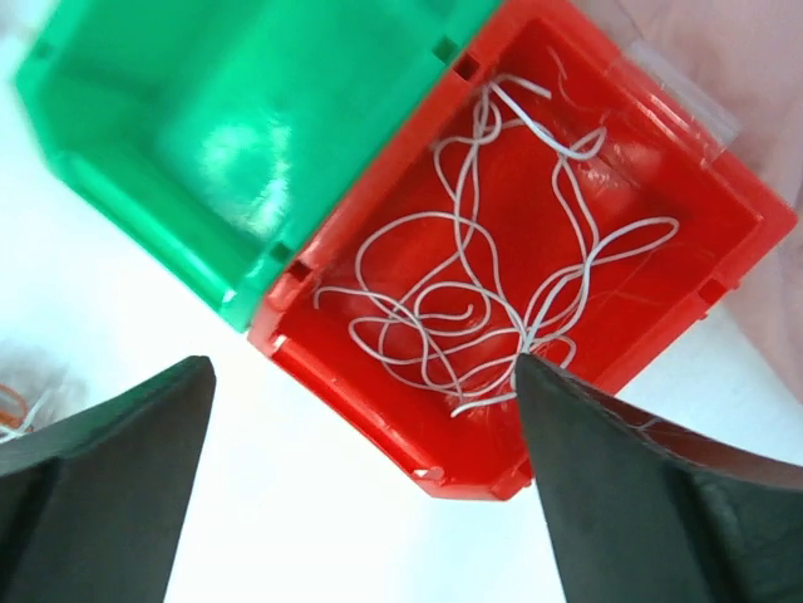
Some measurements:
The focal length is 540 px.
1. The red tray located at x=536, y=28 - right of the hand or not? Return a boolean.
True
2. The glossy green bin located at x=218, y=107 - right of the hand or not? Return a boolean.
False
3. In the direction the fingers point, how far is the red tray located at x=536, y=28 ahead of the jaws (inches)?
3.9
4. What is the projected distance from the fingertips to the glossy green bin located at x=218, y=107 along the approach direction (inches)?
6.4
